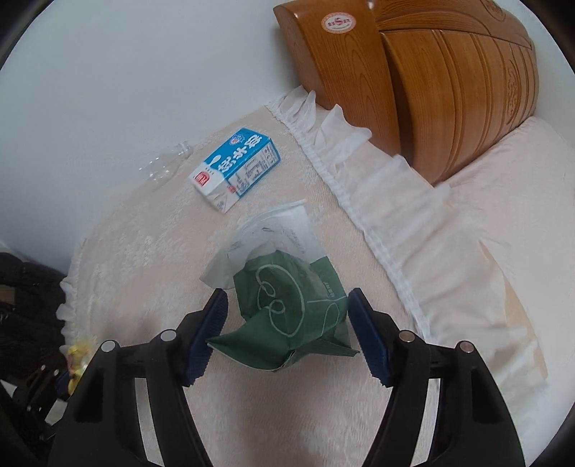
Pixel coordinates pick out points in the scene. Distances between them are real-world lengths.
How far is it from the spot at pixel (233, 403) over to the spot at pixel (363, 284)?

16.1 cm.

Checking: how far is the spot at pixel (408, 327) from the spot at pixel (124, 243)?

42.9 cm.

Which sits closer to the camera, the spot at pixel (408, 327) or the spot at pixel (197, 59), in this frame?

The spot at pixel (408, 327).

Roughly how far is the spot at pixel (425, 390) from the spot at pixel (141, 103) in the actual scene?

46.6 cm.

Where along the depth axis is the spot at pixel (141, 103), counting from the camera?

27.4 cm.

Give me the range from the camera to the spot at pixel (124, 243).

32.0 cm.

